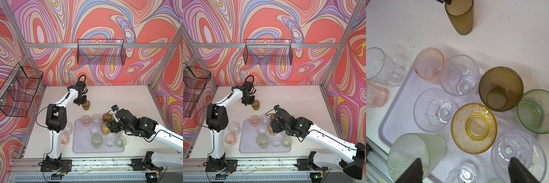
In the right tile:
The amber-yellow bowl-shaped tumbler seen at column 473, row 128 sits on which side of the fingers, left or right? Reply in plain English.
Answer:
To grasp the amber-yellow bowl-shaped tumbler seen at column 473, row 128, the jaws have to slide right.
Is the gap between the fingertips and the short green tumbler seen at column 540, row 111 smaller than 10 centimeters? Write 1 for yes and 0 for no.
Answer:
0
sideways offset the tall pale green dimpled tumbler seen at column 411, row 147 vs gripper
In centimetres, please. Round it. Reply in plain English.
Answer:
The off-center distance of the tall pale green dimpled tumbler seen at column 411, row 147 from the gripper centerline is 9 centimeters left.
how far ahead of the gripper tips is the amber-yellow bowl-shaped tumbler seen at column 473, row 128 along its axis
In centimetres, please. Round it. Reply in plain English.
Answer:
Ignoring sideways offset, the amber-yellow bowl-shaped tumbler seen at column 473, row 128 is ahead of the fingertips along the approach axis by 17 centimeters.
What's the distance to the tall pale green dimpled tumbler seen at column 411, row 147 from the camera position? In centimetres, please. Round it. Reply in plain English.
Answer:
Looking through the camera, the tall pale green dimpled tumbler seen at column 411, row 147 is about 20 centimeters away.
